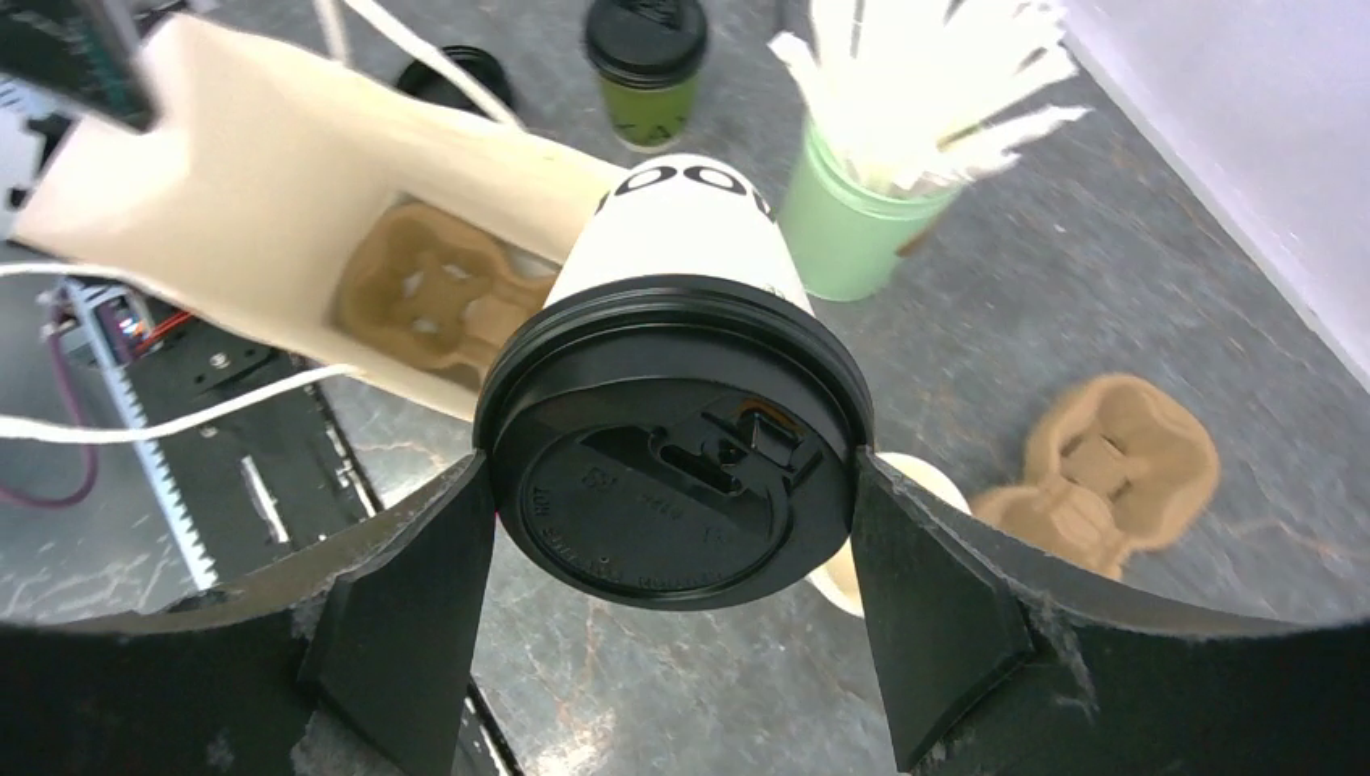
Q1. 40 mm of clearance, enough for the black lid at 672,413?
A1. No.

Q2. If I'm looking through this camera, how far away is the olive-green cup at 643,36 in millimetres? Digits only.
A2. 478

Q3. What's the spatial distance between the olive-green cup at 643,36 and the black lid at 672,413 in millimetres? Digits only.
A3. 426

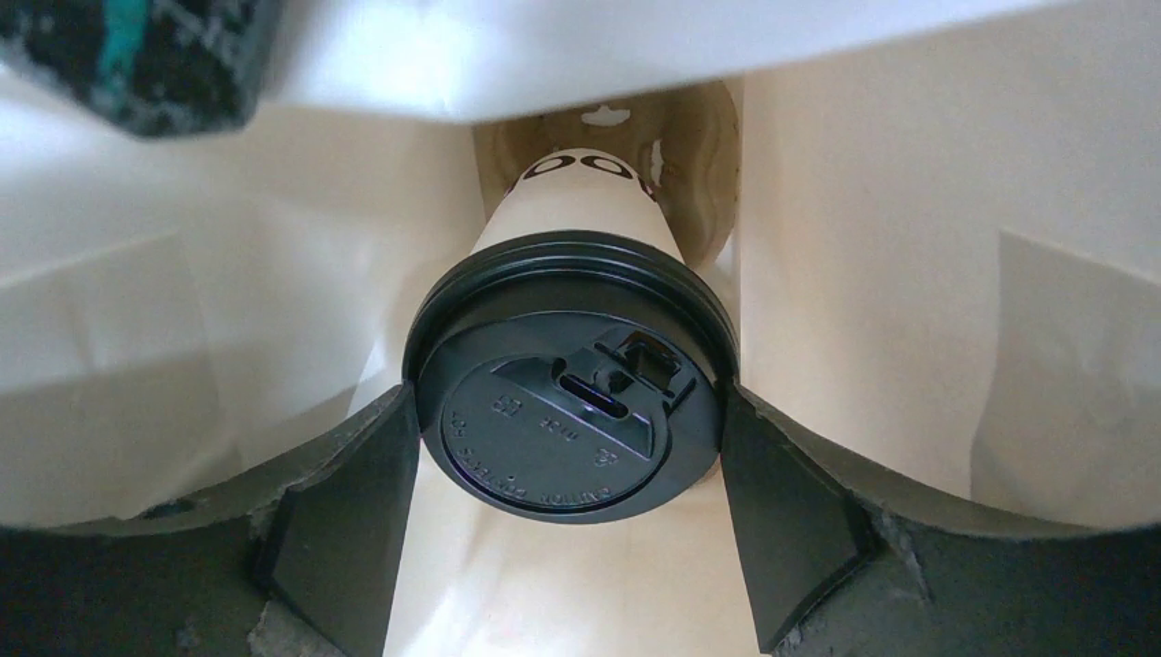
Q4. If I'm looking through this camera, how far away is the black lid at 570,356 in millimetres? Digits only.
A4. 131

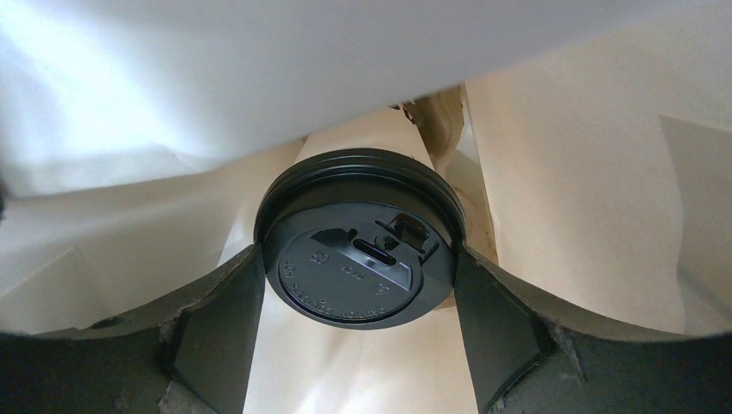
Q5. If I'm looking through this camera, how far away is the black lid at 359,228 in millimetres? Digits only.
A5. 129

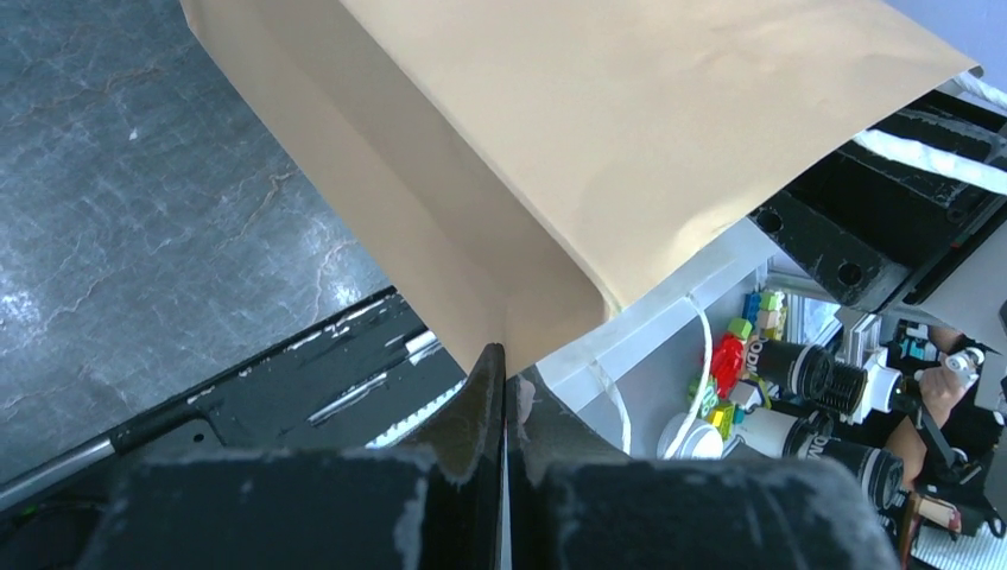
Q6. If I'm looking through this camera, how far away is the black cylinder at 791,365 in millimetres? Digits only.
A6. 806

